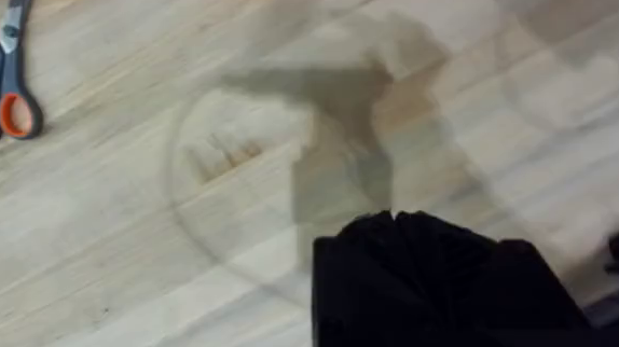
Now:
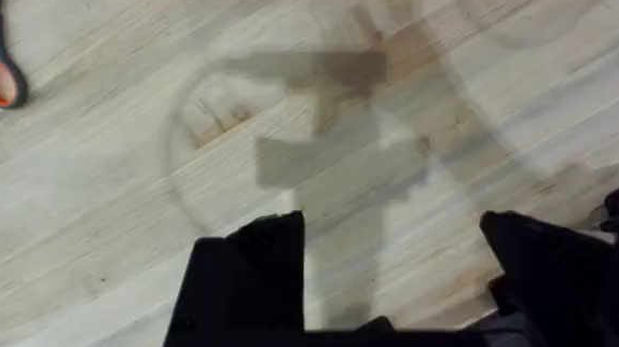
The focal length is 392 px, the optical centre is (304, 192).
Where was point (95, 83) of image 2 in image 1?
[110, 116]
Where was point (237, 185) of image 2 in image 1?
[246, 219]
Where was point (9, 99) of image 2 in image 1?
[24, 130]
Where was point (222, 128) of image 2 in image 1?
[232, 163]
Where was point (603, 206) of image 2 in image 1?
[607, 247]
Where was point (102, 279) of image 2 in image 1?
[106, 310]
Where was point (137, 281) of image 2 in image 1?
[141, 313]
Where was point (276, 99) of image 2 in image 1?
[287, 135]
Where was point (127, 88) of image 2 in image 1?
[142, 122]
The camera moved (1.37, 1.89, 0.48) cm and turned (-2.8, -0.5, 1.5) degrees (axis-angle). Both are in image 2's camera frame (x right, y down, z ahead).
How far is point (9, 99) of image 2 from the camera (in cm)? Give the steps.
Same point in image 1: (24, 130)
Lens distortion: small
With the camera's turn undone = (24, 130) rotated by (2.8, 0.5, -1.5) degrees = (25, 118)
Shift in y = 118 − 99 = 19 px
Pixels from centre = 118 − 192 = -74 px
Depth = (focal length × move down − pixels from centre × move ahead) / shift = (392 × 1.89 − (-74) × 0.48) / 19 = (740.88 − (-35.52)) / 19 = 776.4 / 19 = 40.9 cm
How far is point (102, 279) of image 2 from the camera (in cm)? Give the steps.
Same point in image 1: (106, 310)
Lens distortion: small
With the camera's turn undone = (106, 310) rotated by (2.8, 0.5, -1.5) degrees = (116, 294)
Shift in y = 294 − 279 = 15 px
Pixels from centre = 294 − 192 = 102 px
Depth = (focal length × move down − pixels from centre × move ahead) / shift = (392 × 1.89 − 102 × 0.48) / 15 = (740.88 − 48.96) / 15 = 691.92 / 15 = 46.1 cm
